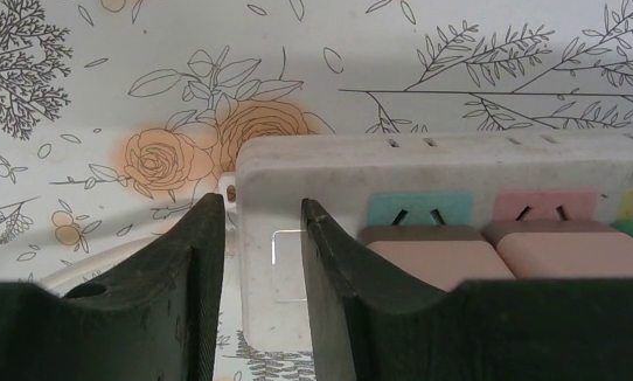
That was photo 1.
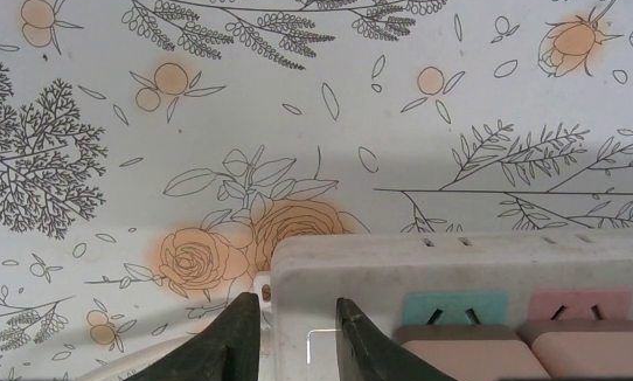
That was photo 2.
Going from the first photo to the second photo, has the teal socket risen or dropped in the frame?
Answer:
dropped
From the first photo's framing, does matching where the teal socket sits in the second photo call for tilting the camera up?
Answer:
yes
